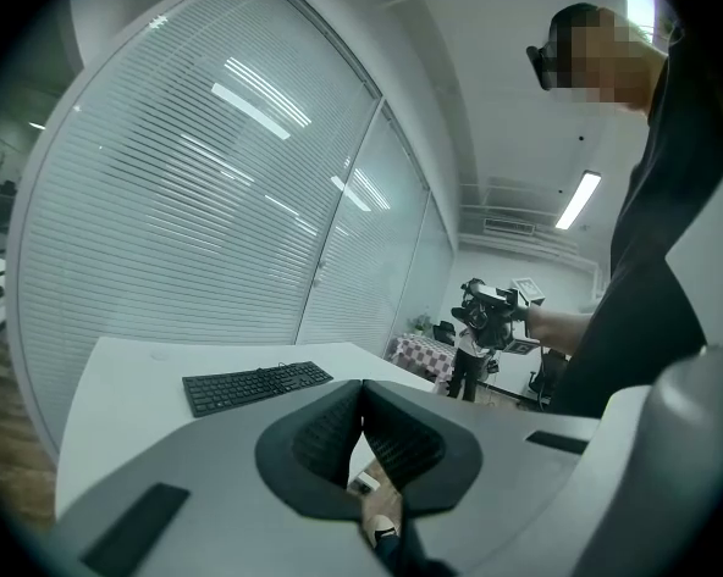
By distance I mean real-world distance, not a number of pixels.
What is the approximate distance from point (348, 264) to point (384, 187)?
67.7cm

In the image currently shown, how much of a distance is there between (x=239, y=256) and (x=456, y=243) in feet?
13.446

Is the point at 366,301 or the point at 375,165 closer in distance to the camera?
the point at 375,165

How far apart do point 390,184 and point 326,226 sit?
75.5 centimetres

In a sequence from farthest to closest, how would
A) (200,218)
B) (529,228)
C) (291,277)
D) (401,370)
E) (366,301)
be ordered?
(529,228), (366,301), (401,370), (291,277), (200,218)

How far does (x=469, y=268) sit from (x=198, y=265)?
4.573 metres

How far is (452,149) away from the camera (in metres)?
2.370

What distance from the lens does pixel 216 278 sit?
1.991ft

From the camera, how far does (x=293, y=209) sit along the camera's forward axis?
0.802m

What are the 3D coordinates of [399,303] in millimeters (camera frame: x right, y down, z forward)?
(429, 163, 2019)

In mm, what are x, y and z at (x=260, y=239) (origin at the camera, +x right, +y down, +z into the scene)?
(-430, -211, 720)

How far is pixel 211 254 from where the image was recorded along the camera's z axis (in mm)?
574

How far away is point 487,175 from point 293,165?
11.014ft

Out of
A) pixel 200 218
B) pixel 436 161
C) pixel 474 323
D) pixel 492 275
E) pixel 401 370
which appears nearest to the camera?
pixel 474 323

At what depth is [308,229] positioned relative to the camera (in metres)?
0.899

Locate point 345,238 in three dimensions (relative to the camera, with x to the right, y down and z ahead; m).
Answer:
(-0.102, -0.312, 1.118)

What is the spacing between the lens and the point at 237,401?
1.216ft

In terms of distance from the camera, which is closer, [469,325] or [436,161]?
[469,325]

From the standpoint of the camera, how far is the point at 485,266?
3.754 metres

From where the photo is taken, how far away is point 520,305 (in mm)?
295

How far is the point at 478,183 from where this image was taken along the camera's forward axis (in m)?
2.788

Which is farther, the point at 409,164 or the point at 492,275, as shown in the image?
the point at 492,275

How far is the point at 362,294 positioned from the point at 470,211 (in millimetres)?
3594
